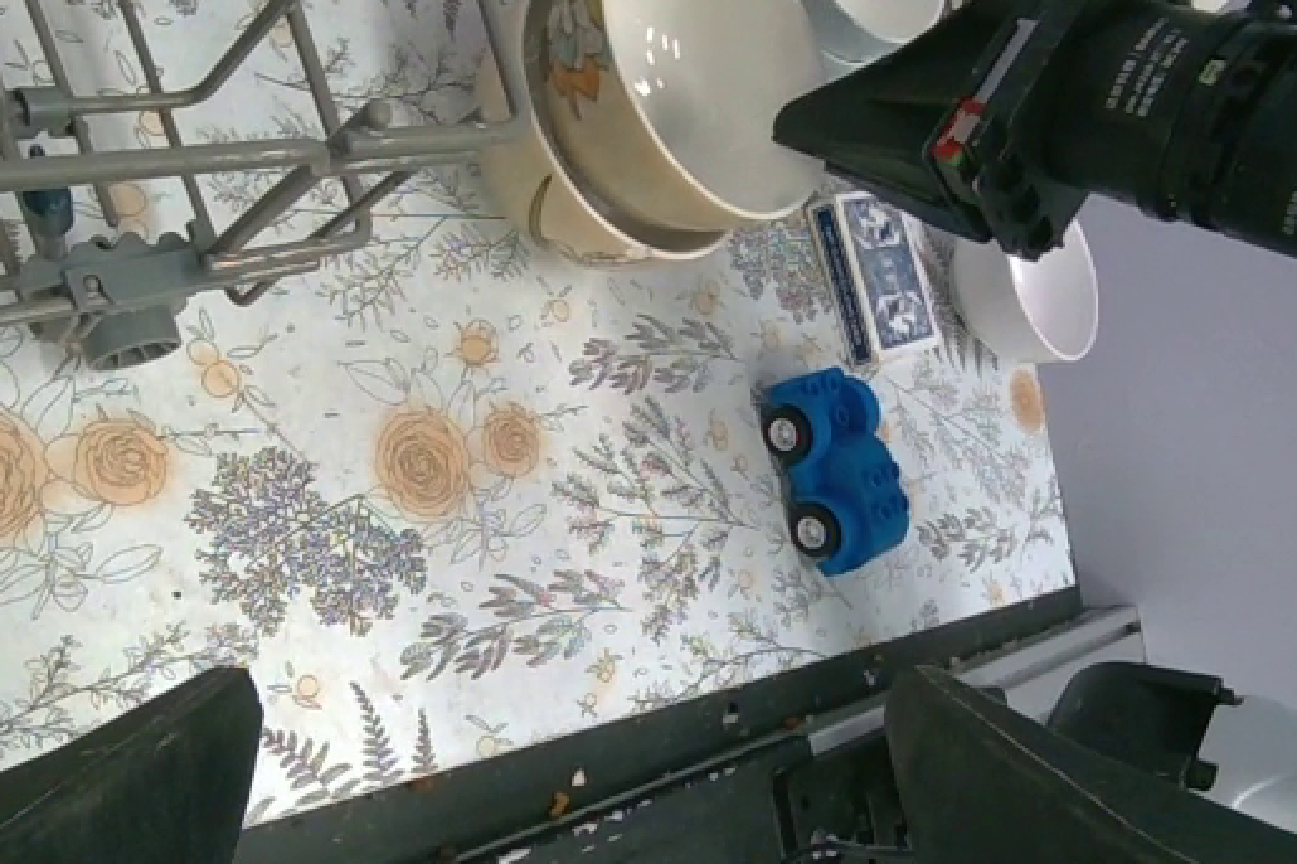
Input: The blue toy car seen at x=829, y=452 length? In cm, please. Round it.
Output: approx. 9 cm
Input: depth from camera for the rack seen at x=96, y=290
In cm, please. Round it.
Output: approx. 24 cm
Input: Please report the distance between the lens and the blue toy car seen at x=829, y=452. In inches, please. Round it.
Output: approx. 20 in
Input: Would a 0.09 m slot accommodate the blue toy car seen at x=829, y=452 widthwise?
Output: yes
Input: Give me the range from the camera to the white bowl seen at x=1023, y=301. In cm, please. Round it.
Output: approx. 66 cm
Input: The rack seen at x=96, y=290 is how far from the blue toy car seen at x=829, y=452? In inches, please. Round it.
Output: approx. 14 in
